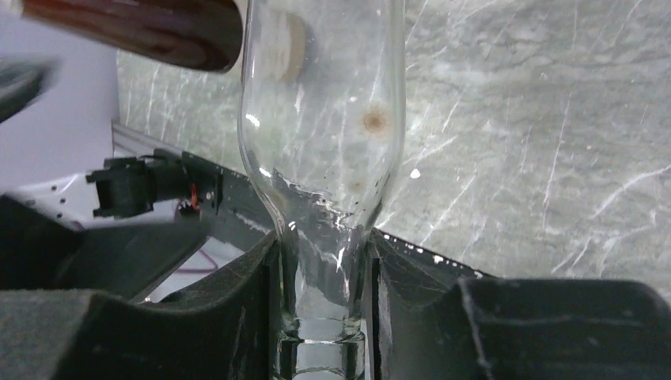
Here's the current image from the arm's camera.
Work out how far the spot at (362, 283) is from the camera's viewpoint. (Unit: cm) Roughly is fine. Depth: 12 cm.
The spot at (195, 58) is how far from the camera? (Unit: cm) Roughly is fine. About 30 cm from the camera.
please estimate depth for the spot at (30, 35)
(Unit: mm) Approximately 591 mm.
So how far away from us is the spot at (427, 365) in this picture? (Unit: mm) 54 mm from the camera.
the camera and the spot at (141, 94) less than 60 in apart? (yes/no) yes
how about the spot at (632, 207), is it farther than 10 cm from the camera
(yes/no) yes
